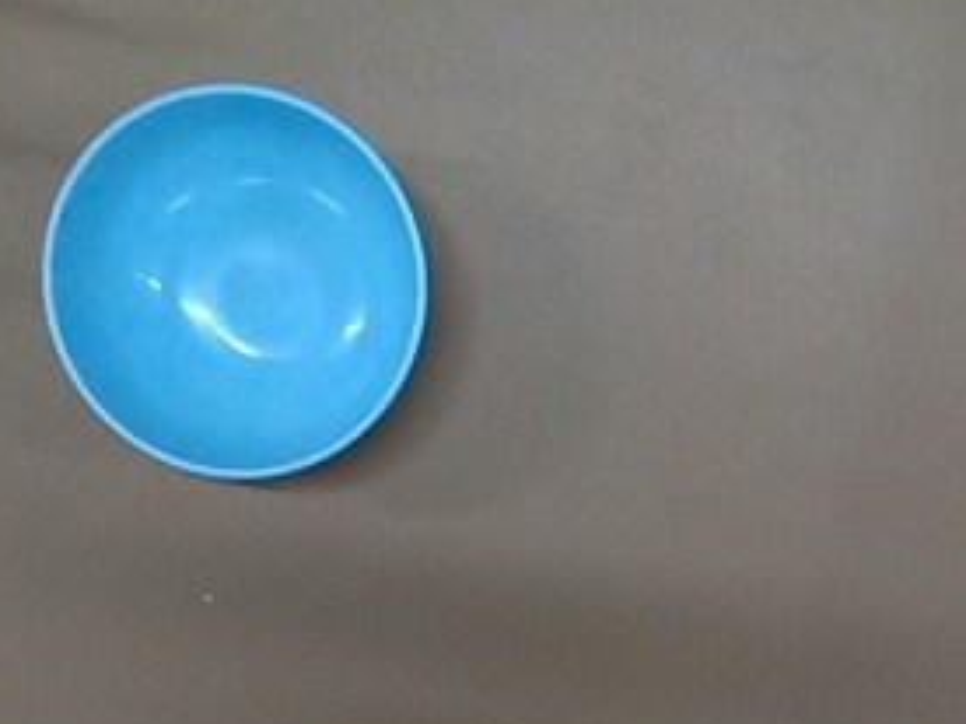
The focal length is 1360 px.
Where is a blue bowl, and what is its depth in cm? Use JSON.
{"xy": [236, 253], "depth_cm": 50.5}
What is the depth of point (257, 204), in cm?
49.9
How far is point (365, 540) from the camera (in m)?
0.533
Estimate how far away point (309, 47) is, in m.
0.503
